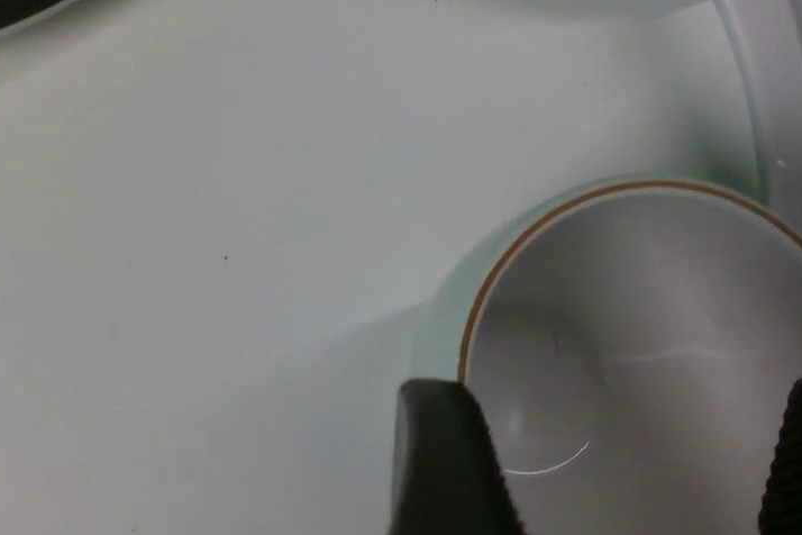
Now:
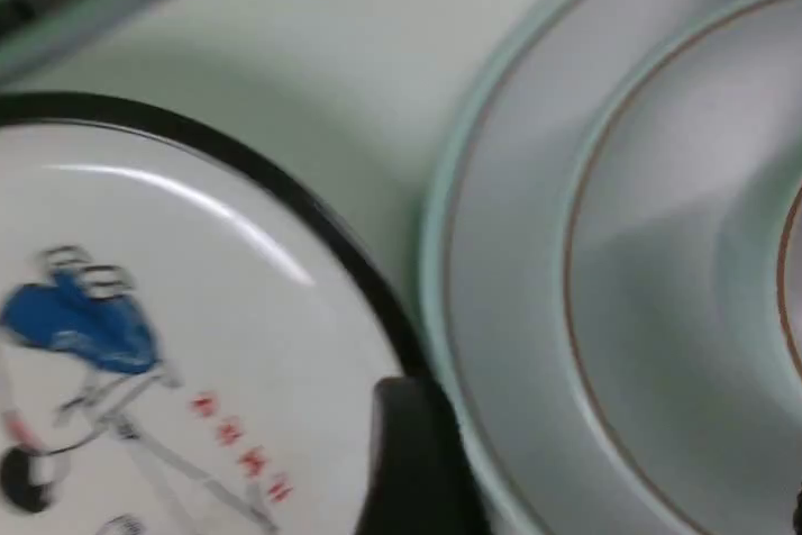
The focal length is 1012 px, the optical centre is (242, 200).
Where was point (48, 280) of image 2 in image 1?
out of view
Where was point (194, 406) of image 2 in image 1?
out of view
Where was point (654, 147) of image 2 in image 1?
out of view
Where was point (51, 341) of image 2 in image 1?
out of view
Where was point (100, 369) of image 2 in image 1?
out of view
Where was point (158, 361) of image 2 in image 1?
out of view
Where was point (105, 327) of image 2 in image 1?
out of view
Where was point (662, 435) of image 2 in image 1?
out of view
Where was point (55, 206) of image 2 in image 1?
out of view
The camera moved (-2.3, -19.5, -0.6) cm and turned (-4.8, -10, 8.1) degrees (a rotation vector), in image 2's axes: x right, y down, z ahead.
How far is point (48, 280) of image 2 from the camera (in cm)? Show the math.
Same point in image 1: out of view, so can't triangulate
Depth by eye: about 25.3 cm
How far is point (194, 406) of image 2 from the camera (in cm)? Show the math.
Same point in image 1: out of view, so can't triangulate
Depth by eye: about 25.1 cm
